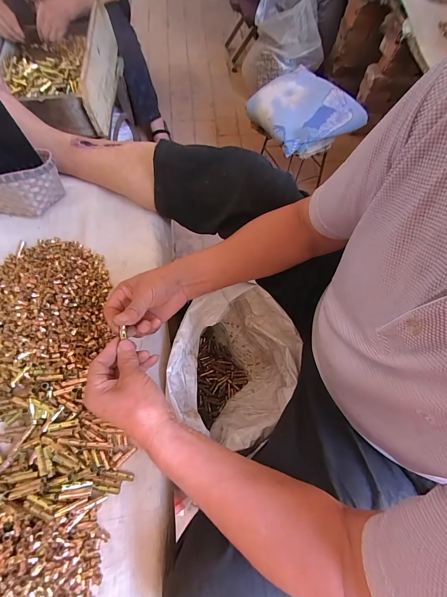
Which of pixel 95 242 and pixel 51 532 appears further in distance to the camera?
pixel 95 242

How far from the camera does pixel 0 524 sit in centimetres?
34.8

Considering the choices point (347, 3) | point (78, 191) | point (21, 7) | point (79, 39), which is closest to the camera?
point (78, 191)

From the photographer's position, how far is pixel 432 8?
1.165 meters

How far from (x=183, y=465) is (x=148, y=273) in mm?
252

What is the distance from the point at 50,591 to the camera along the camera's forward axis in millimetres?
334

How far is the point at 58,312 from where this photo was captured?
45.7 centimetres

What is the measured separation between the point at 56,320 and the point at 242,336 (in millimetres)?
430

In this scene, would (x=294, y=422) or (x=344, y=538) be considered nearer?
(x=344, y=538)

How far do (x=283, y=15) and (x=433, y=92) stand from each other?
1594 millimetres

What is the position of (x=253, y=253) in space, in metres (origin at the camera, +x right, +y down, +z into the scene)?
(0.048, -0.071, 0.440)

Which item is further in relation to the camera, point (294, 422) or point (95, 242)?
point (95, 242)

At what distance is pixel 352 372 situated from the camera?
33.2 cm

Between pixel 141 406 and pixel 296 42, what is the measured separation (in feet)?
6.023

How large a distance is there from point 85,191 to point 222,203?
29.8 cm

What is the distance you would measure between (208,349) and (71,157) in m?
0.593

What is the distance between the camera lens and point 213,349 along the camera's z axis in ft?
2.821

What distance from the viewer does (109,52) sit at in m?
0.908

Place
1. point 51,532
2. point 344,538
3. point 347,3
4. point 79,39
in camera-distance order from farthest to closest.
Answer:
point 347,3 > point 79,39 > point 51,532 > point 344,538

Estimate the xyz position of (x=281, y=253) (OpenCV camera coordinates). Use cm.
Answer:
(9.2, -7.2, 44.4)

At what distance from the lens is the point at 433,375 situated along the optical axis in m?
0.225

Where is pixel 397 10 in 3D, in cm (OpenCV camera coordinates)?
(73.0, -120.6, 117.1)

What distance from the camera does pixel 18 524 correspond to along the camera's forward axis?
0.353 m
